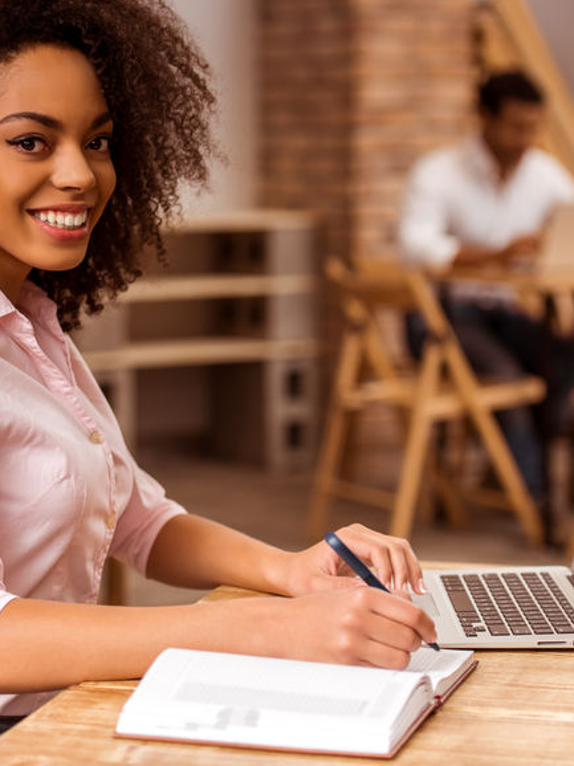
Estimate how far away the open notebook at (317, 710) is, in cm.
115.7
